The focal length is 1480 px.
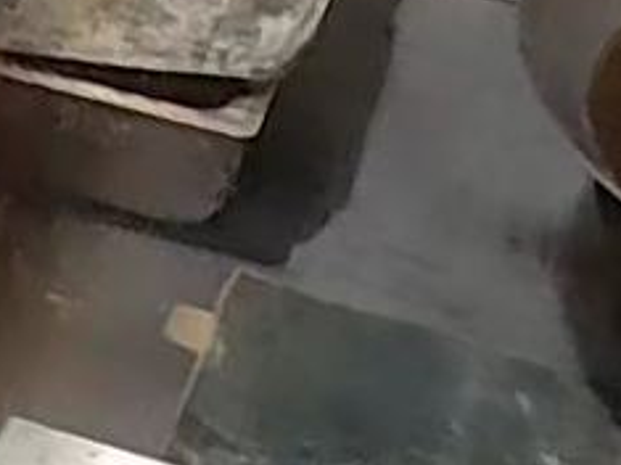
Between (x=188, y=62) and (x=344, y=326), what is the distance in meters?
0.235

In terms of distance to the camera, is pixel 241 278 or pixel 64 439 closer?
pixel 64 439

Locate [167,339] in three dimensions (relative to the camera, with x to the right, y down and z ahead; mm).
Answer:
(-109, 82, 1127)

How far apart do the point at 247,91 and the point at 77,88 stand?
0.126m

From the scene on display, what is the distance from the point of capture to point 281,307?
1.138 metres

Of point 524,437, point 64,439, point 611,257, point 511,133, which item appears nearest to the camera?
point 64,439

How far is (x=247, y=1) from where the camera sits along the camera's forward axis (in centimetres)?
120.4

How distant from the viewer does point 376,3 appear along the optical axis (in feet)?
4.683

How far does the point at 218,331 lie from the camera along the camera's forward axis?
112.2cm

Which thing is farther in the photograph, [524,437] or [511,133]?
[511,133]

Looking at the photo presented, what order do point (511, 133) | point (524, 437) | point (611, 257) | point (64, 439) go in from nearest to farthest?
point (64, 439) → point (524, 437) → point (611, 257) → point (511, 133)

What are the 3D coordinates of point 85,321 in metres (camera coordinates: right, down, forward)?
(-0.171, 0.068, 1.121)

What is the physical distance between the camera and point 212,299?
1.156m

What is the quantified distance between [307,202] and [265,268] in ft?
0.328

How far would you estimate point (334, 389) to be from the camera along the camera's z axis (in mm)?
1083

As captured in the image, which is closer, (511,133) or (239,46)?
(239,46)

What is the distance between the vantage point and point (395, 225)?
1252mm

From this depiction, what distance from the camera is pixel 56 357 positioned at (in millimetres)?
1111

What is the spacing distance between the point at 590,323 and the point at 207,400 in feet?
1.062

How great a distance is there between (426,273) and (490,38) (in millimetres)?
325

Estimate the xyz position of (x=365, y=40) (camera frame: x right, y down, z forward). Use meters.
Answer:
(0.052, -0.179, 1.381)

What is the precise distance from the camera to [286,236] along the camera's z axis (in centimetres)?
123.7

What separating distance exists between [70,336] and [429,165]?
14.57 inches
